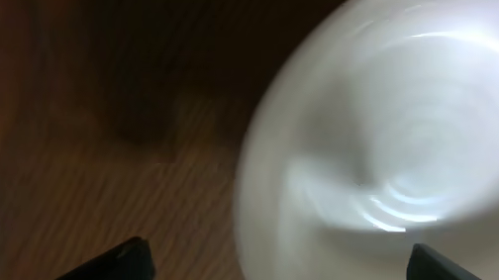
offset from gripper axis to the white bowl at <407, 151>: right: 5 centimeters and up: 2 centimeters
the white bowl at <407, 151> forward separation from the gripper tips along the approach axis: 3 centimeters
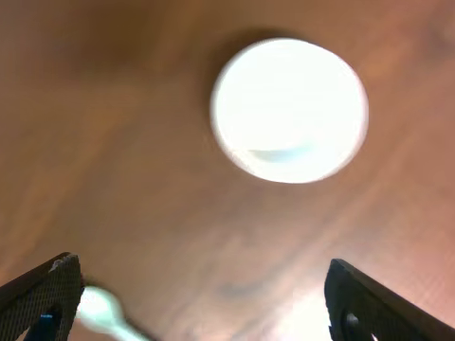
the white cup forward separation from the gripper tips along the approach axis: 23 centimeters
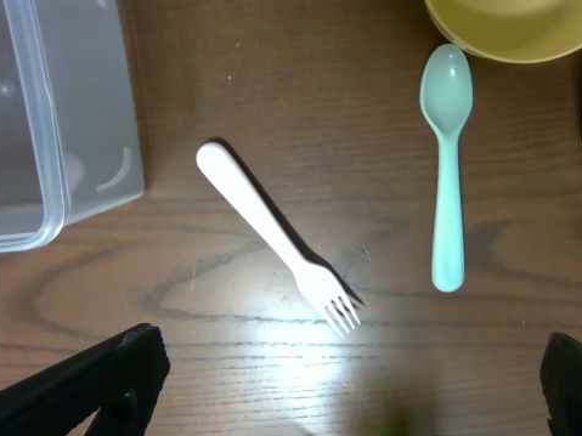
the white fork at <277, 233> forward separation from the gripper tips along the approach axis: 17 centimeters
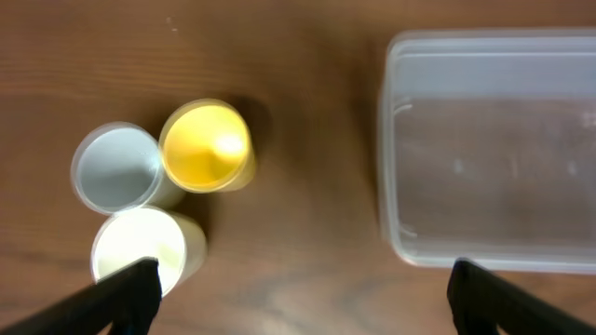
the yellow cup forward separation from the gripper tips along the approach axis: 23 centimeters
